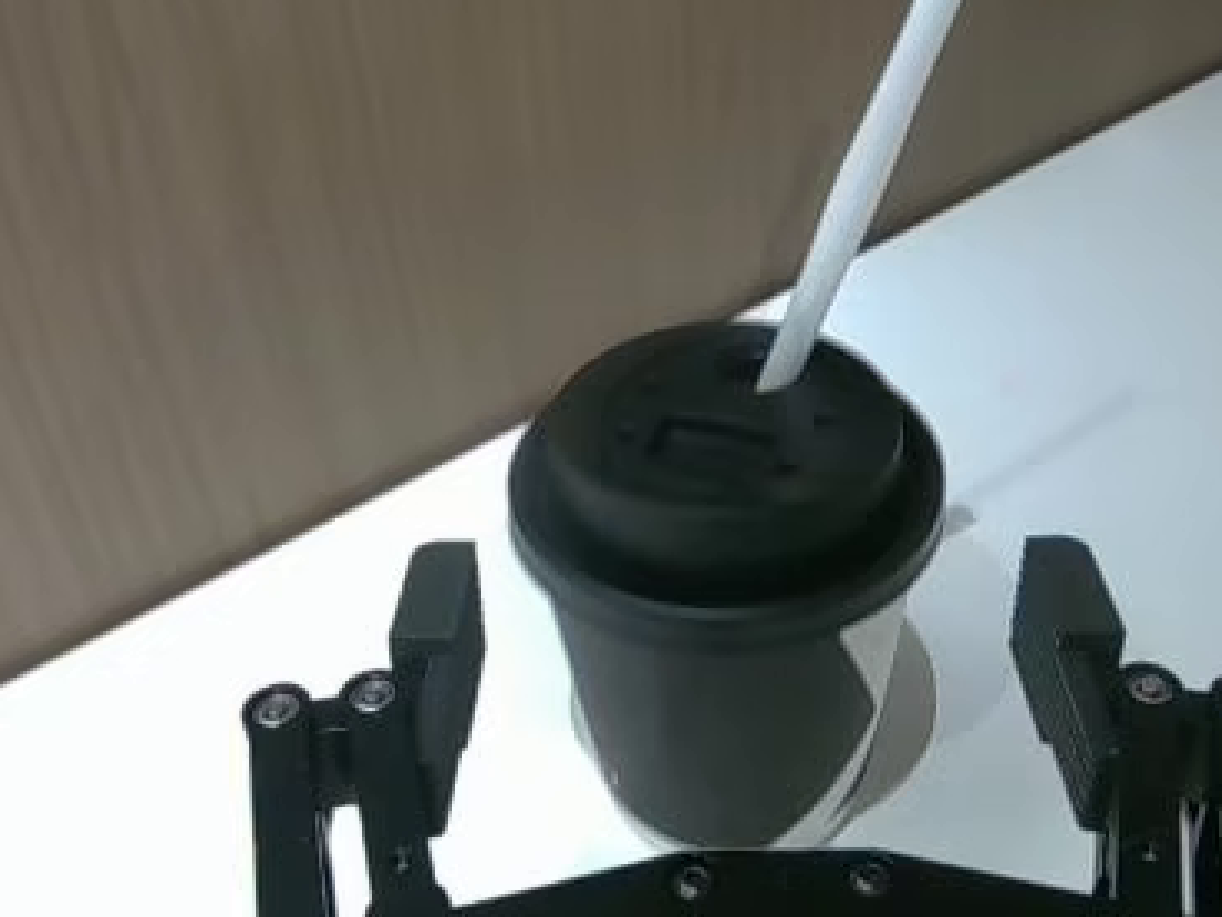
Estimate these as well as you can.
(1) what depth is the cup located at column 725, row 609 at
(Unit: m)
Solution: Depth: 0.240 metres.
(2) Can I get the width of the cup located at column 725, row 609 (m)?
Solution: About 0.081 metres across.
